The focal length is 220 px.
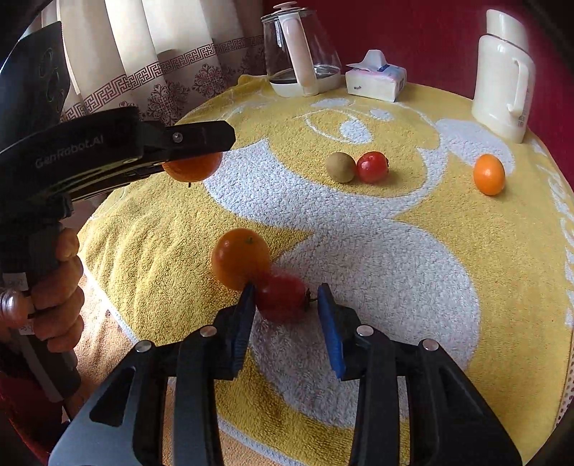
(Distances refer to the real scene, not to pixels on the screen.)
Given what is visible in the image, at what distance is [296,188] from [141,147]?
0.495ft

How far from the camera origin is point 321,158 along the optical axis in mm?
221

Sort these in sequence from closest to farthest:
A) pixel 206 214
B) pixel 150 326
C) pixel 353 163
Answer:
pixel 150 326
pixel 353 163
pixel 206 214

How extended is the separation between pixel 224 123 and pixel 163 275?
0.418ft

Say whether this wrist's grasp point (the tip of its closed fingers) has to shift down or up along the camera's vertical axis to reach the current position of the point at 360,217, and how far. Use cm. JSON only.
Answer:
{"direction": "up", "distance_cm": 5.0}

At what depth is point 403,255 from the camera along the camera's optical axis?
0.14 m

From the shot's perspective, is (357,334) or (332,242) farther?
(332,242)

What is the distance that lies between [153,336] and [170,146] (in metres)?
0.13

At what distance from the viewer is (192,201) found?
8.64 inches

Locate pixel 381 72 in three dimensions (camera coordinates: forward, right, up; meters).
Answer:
(0.282, 0.171, 0.287)

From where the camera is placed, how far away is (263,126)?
11.54 inches

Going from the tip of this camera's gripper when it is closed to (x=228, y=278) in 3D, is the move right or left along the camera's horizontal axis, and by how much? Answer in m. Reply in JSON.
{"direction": "left", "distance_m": 0.035}

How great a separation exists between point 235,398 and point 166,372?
0.06 meters

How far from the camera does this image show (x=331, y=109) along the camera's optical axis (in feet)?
0.95

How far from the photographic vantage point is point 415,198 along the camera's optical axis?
16.5cm

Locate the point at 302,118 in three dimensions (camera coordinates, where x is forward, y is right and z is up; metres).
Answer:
(0.286, 0.026, 0.169)

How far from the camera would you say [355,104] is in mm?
294

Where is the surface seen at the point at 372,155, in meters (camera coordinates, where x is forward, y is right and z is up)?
(0.171, 0.077, 0.069)

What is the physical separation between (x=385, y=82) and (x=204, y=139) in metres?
0.34

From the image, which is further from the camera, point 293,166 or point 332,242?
point 293,166

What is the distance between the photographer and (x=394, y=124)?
0.24m

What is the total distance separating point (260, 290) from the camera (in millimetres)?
117

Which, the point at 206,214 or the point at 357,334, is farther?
the point at 206,214

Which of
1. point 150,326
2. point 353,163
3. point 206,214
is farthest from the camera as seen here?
point 206,214

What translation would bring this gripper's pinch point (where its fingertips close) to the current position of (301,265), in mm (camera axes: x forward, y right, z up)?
(20, 10, 16)

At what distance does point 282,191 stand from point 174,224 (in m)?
0.11

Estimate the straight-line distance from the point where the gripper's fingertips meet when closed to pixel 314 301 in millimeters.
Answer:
18
